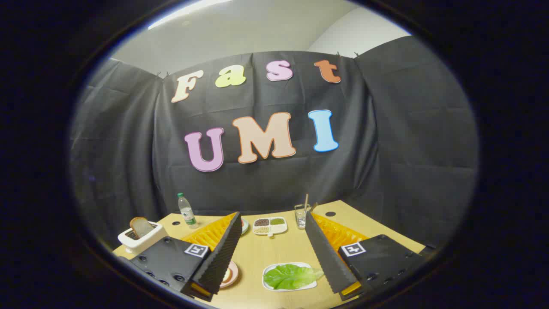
Question: From where this photo was taken, how far away is the table at (257,257)? Give it in centimeters. A rough figure will do. Answer in a sentence.
Answer: Judging by eye, the table at (257,257) is 39 centimetres from the camera.

Question: Distance between the table at (257,257) and the spot at (361,77) please
Give it in centimeters. A rough figure will do. Answer in a sentence.
Answer: The table at (257,257) and the spot at (361,77) are 143 centimetres apart.

Question: So how far away from us is the spot at (302,119) in this picture? Give it in centimeters. A rough figure will do. Answer in a sentence.
Answer: Seen from the camera, the spot at (302,119) lies at a depth of 89 centimetres.

